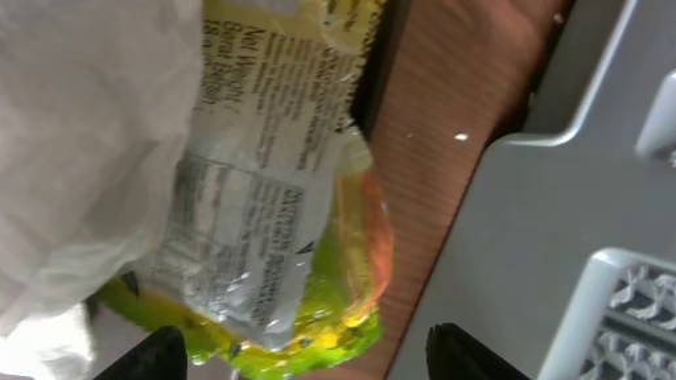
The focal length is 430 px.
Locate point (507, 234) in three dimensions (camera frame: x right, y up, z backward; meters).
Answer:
(0.069, -0.018, -0.179)

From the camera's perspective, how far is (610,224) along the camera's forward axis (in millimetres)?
155

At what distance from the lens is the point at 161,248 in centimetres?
9.9

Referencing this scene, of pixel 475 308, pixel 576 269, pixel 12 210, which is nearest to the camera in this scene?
pixel 12 210

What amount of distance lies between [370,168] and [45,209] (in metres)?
0.07

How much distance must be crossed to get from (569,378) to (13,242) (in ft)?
0.56

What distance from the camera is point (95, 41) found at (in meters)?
0.08

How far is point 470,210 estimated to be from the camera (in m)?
0.20

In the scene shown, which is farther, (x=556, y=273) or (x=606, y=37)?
(x=606, y=37)

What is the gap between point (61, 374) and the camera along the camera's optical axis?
0.338 ft

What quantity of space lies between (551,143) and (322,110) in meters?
0.12

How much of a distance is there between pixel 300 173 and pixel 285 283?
25 millimetres

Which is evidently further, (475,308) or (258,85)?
(475,308)

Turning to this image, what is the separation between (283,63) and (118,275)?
0.214ft

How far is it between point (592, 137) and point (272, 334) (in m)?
0.14

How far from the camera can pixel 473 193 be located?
7.77 inches

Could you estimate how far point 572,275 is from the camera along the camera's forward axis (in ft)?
0.52

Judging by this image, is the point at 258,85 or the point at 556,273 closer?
the point at 258,85

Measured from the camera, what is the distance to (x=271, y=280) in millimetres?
95

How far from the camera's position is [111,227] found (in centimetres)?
9.3

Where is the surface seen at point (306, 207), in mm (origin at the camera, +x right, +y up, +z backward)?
(-7, -4, -93)

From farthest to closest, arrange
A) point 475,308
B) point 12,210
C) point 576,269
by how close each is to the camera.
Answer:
point 475,308 > point 576,269 > point 12,210

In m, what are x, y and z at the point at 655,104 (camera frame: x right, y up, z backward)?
(0.112, 0.030, -0.160)
